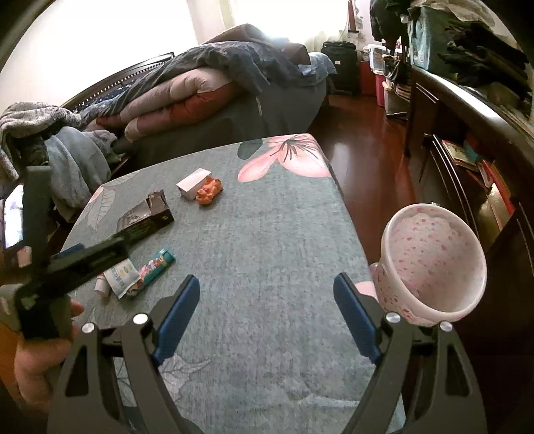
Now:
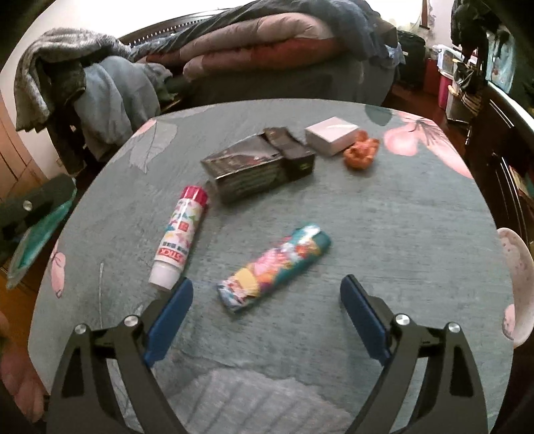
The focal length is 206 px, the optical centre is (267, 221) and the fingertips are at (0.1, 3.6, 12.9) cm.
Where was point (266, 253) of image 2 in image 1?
[142, 267]
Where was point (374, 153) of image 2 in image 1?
[216, 189]
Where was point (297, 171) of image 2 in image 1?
[162, 220]
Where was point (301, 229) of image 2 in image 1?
[159, 251]
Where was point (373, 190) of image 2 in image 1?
[212, 217]
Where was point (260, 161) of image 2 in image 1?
[139, 219]
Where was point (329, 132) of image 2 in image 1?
[189, 184]
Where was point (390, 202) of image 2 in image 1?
[221, 223]
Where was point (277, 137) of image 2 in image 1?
[154, 199]
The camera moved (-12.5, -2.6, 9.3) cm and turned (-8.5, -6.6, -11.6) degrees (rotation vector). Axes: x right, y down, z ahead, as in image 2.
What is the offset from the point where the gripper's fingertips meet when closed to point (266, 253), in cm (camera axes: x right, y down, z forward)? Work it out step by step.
Match in image 1: (142, 267)
Lens distortion: too large to triangulate
Depth by eye ≈ 13.0 cm
Right of the camera = (x - centre x) * depth / focal length = (266 - 267) * 13.0 / 206 = -0.1 cm
Down from the camera = (y - centre y) * depth / focal length = (253 - 221) * 13.0 / 206 = 2.0 cm
Offset = (right, down, depth) - fingertips = (-0.1, 2.0, 13.0) - (0.1, 3.6, 12.9) = (-0.2, -1.6, 0.1) cm
If I closed now, would that point be between the fingertips? maybe
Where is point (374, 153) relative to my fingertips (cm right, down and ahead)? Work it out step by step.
Match in image 1: (216, 189)
Lens distortion: too large to triangulate
Depth by eye ≈ 16.7 cm
Right of the camera ≈ 10.0 cm
Down from the camera ≈ -6.4 cm
Offset = (right, down, depth) - fingertips = (10.0, -6.4, 16.7) - (0.1, 3.6, 12.9) = (9.9, -10.0, 3.8) cm
If I closed now, would that point be between the fingertips? no
